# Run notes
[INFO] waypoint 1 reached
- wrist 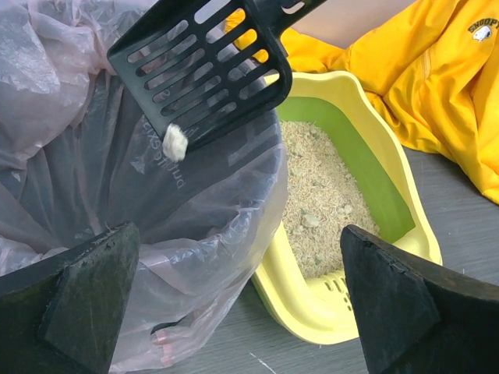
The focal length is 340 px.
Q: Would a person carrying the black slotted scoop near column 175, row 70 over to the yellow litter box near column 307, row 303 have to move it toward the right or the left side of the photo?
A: right
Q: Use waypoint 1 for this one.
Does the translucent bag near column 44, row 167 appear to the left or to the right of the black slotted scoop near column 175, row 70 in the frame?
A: left
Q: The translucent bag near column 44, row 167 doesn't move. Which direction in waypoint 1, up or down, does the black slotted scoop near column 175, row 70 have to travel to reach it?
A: down
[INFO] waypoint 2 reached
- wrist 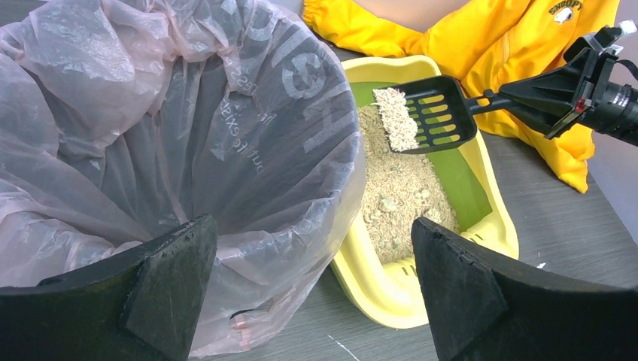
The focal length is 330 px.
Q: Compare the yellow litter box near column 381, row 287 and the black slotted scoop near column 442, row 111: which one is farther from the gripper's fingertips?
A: black slotted scoop
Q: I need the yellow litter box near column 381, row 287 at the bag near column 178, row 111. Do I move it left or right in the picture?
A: left
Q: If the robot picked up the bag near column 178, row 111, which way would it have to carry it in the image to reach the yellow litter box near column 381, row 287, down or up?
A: down
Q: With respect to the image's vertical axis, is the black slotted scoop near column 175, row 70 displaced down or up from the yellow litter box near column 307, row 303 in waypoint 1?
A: up
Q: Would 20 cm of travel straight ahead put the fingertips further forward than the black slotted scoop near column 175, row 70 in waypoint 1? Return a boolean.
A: true
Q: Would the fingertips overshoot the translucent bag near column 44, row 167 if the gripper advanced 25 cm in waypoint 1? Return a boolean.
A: true
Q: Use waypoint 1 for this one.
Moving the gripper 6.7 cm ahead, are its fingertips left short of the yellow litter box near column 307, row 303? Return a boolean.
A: false
